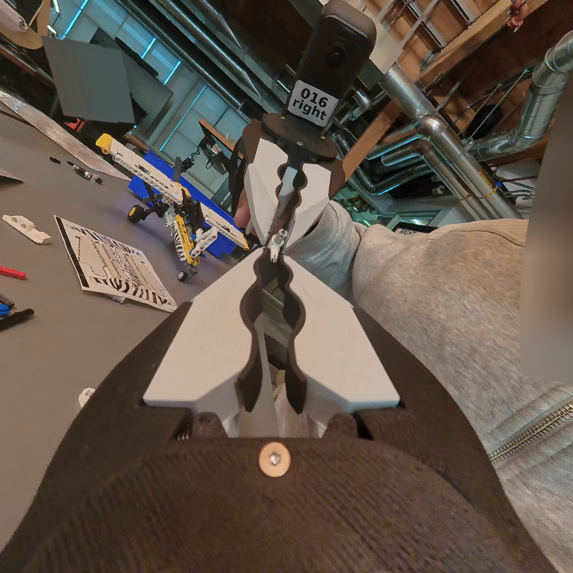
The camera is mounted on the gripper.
**Question:** whats closer to the camera the sticker sheet at x=114, y=268 or the partly built model at x=175, y=210
**Answer:** sticker sheet

**Question:** At what distance from the camera does the spot at pixel x=488, y=21 appear, in cm? Number only.
**Answer:** 196.6

**Question:** Where along the depth axis is the spot at pixel x=423, y=369, counting from the camera, in cm? Number only.
**Answer:** 7.4

**Question:** What depth does the camera see the spot at pixel x=400, y=131 at, in cm? Number only.
**Answer:** 269.7

